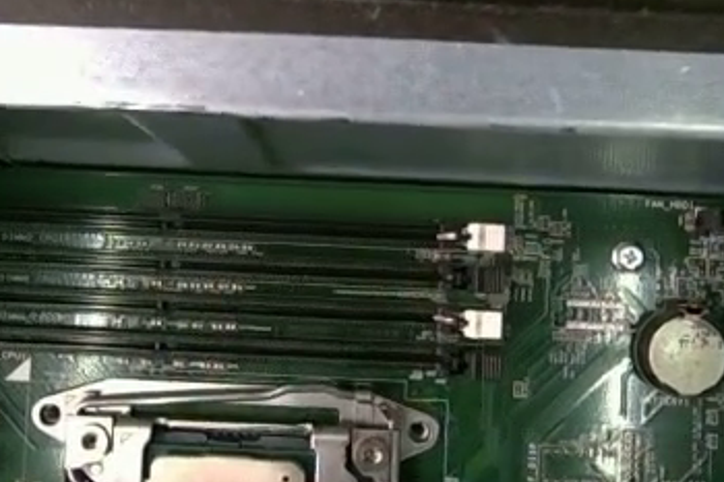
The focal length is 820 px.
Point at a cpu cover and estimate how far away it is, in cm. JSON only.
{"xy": [96, 476], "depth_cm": 20.4}
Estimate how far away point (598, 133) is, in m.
0.066
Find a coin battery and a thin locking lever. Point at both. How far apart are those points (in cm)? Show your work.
Coin battery: pixel (687, 352), depth ≈ 20.4 cm
Thin locking lever: pixel (230, 396), depth ≈ 20.6 cm
Offset across the image ≈ 11.5 cm
Depth offset = 20.6 - 20.4 = 0.2 cm
Straight-line distance = sqrt(offset across the image^2 + depth offset^2) = sqrt(11.5^2 + 0.2^2) = 11.5 cm
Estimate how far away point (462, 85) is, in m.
0.065
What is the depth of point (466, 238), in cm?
19.7
